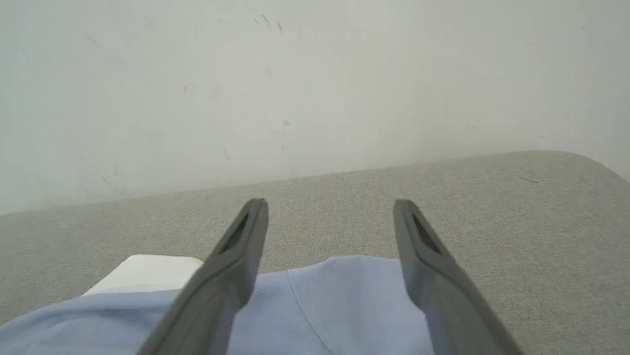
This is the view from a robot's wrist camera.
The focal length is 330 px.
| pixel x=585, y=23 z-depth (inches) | 17.5 |
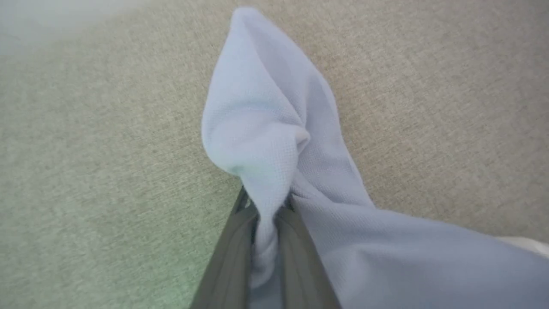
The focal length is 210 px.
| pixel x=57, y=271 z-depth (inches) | 4.1 |
